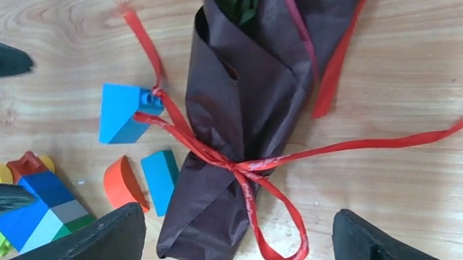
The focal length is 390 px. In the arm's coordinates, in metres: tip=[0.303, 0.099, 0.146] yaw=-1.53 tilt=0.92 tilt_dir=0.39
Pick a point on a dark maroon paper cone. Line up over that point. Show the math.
Dark maroon paper cone: at (249, 78)
Going straight down, the gripper lands at: (323, 185)
Gap right in the picture: about -0.031 m
Gap up in the picture: about 0.067 m
Picture right, in the arm's axes = (cos(yaw), sin(yaw)) = (cos(-1.53), sin(-1.53)) = (0.041, -0.999)
Picture up, in the arm's axes = (-sin(yaw), cos(yaw)) = (0.999, 0.041)
Move = gap right * picture right + gap up * picture up = -0.031 * (0.041, -0.999) + 0.067 * (0.999, 0.041) = (0.066, 0.034) m
New position = tip + move = (0.303, 0.099) + (0.066, 0.034) = (0.369, 0.133) m
Distance to move = sqrt(0.066^2 + 0.034^2) = 0.074 m
Already lined up (within 0.02 m)? 0.074 >= 0.02, so no
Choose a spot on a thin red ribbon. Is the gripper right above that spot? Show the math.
Thin red ribbon: at (246, 170)
Going straight down, the gripper lands at: (323, 185)
Gap right in the picture: about -0.042 m
Gap up in the picture: about 0.012 m
Picture right, in the arm's axes = (cos(yaw), sin(yaw)) = (cos(-1.53), sin(-1.53)) = (0.041, -0.999)
Picture up, in the arm's axes = (-sin(yaw), cos(yaw)) = (0.999, 0.041)
Move = gap right * picture right + gap up * picture up = -0.042 * (0.041, -0.999) + 0.012 * (0.999, 0.041) = (0.010, 0.042) m
New position = tip + move = (0.303, 0.099) + (0.010, 0.042) = (0.313, 0.141) m
Distance to move = sqrt(0.010^2 + 0.042^2) = 0.043 m
Lined up (within 0.02 m)? 0.043 >= 0.02, so no
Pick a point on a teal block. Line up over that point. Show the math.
Teal block: at (128, 100)
Going straight down, the gripper lands at: (323, 185)
Gap right in the picture: about -0.145 m
Gap up in the picture: about 0.064 m
Picture right, in the arm's axes = (cos(yaw), sin(yaw)) = (cos(-1.53), sin(-1.53)) = (0.041, -0.999)
Picture up, in the arm's axes = (-sin(yaw), cos(yaw)) = (0.999, 0.041)
Move = gap right * picture right + gap up * picture up = -0.145 * (0.041, -0.999) + 0.064 * (0.999, 0.041) = (0.058, 0.147) m
New position = tip + move = (0.303, 0.099) + (0.058, 0.147) = (0.361, 0.246) m
Distance to move = sqrt(0.058^2 + 0.147^2) = 0.158 m
Already lined up (within 0.02 m)? 0.158 >= 0.02, so no
